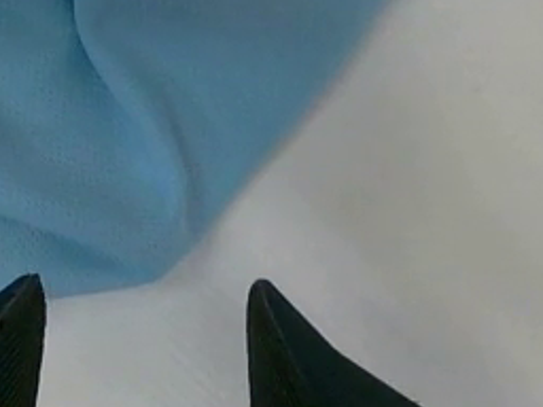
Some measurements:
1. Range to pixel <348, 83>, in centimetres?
24.2
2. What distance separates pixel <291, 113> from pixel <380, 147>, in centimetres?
3.1
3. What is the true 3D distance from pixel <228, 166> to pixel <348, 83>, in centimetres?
4.3
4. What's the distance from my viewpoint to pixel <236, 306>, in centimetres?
25.1
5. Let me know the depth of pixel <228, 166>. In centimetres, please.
23.0
